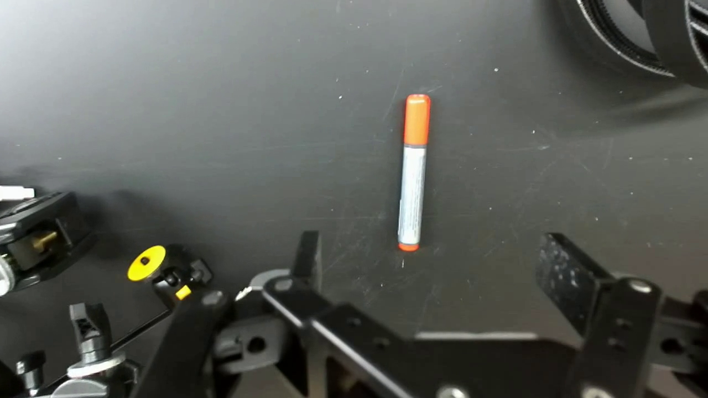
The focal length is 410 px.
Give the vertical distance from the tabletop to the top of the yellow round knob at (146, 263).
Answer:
Around 1.9 inches
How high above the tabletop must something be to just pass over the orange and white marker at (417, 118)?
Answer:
Around 0.7 inches
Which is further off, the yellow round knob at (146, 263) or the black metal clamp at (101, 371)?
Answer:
The yellow round knob
